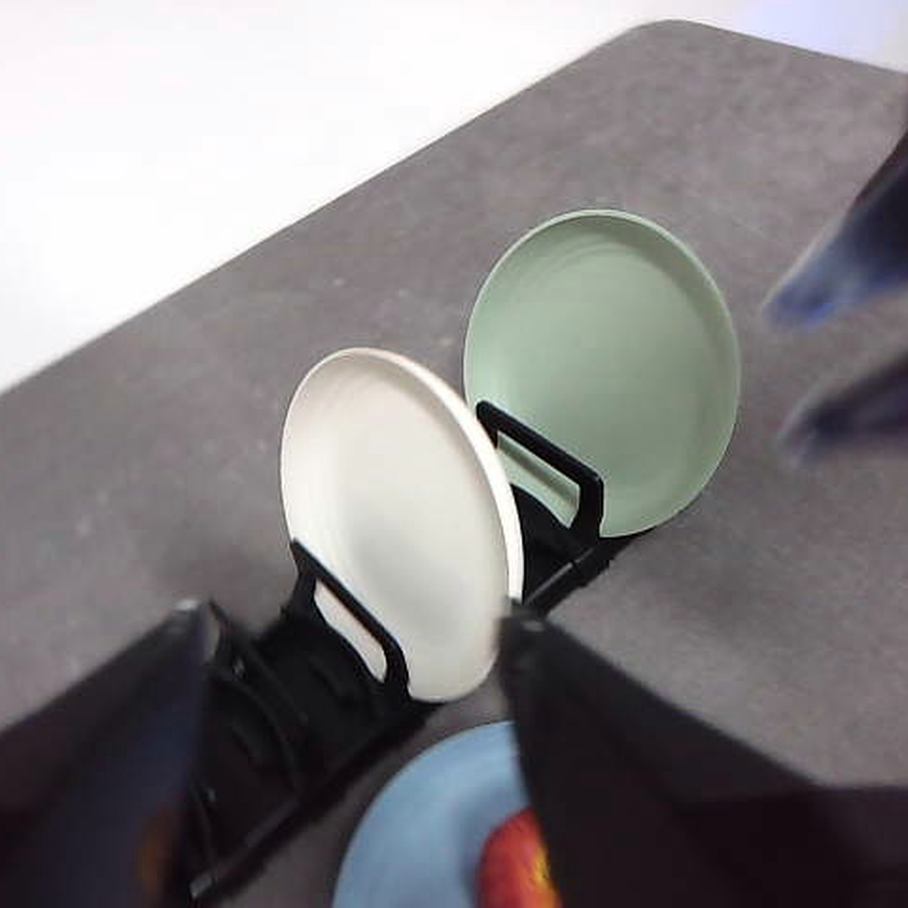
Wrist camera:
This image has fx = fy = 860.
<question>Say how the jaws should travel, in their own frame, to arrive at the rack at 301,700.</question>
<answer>31 mm to the left, 253 mm down, 324 mm forward</answer>
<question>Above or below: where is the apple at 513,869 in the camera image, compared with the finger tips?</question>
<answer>below</answer>
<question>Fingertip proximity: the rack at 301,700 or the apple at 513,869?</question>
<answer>apple</answer>
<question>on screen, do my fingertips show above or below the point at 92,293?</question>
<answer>below</answer>
